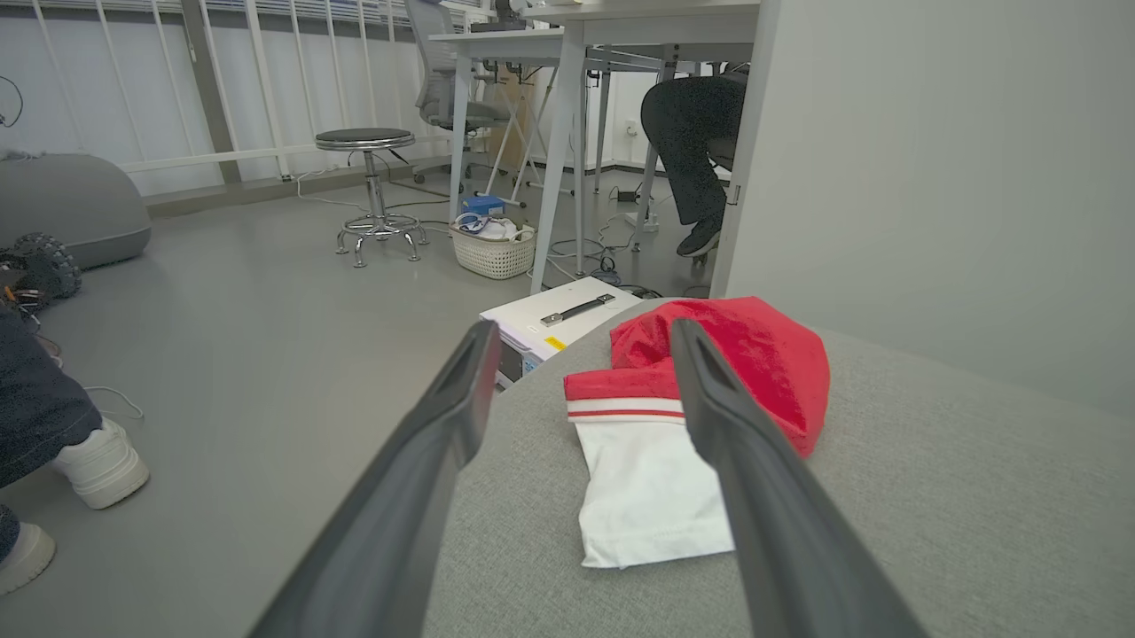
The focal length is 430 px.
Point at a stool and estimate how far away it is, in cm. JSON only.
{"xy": [379, 224], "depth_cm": 166.3}
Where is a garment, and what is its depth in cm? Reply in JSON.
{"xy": [692, 105], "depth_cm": 129.9}
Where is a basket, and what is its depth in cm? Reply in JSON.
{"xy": [498, 258], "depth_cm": 147.7}
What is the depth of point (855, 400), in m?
0.362
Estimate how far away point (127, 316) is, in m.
1.301
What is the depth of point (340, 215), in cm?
230.3
